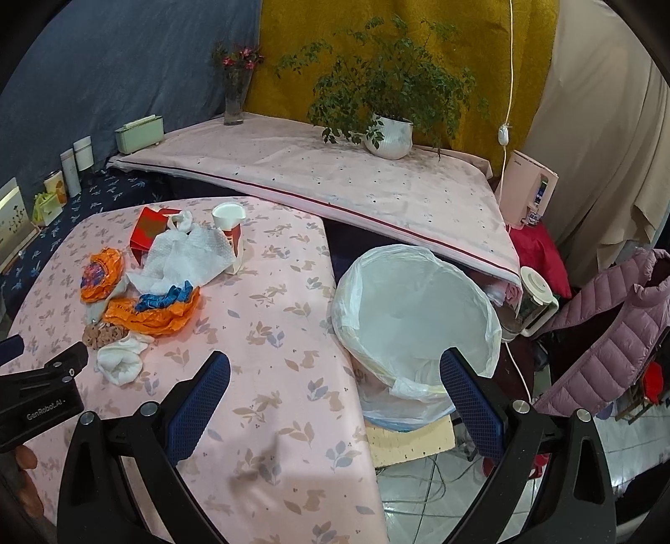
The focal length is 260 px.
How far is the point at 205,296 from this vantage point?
0.325 m

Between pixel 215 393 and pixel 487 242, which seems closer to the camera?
pixel 215 393

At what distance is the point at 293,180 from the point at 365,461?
1.691ft

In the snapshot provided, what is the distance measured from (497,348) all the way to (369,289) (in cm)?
23.3

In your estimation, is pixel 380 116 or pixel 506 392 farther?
pixel 380 116

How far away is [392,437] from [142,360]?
1.458ft

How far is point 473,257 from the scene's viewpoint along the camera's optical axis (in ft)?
1.438

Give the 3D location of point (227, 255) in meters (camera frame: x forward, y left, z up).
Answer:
(0.337, 0.151, 0.036)

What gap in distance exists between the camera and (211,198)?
20.40 inches

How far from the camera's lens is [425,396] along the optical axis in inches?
9.70

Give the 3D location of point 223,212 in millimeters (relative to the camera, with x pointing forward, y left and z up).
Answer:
(334, 160, 98)

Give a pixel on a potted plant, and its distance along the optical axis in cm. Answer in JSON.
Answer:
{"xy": [387, 129], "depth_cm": 68.6}

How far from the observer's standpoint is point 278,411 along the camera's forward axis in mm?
236

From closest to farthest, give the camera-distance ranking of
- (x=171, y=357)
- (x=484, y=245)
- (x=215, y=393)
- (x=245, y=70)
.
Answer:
(x=215, y=393) < (x=171, y=357) < (x=484, y=245) < (x=245, y=70)

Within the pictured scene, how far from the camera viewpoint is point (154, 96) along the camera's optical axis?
2.257 ft

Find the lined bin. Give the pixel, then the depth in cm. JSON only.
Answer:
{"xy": [418, 309], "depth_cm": 48.1}

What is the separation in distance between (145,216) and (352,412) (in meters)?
0.433

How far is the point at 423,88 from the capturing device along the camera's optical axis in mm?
615

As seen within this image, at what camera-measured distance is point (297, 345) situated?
294mm

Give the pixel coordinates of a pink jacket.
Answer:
[607, 334]
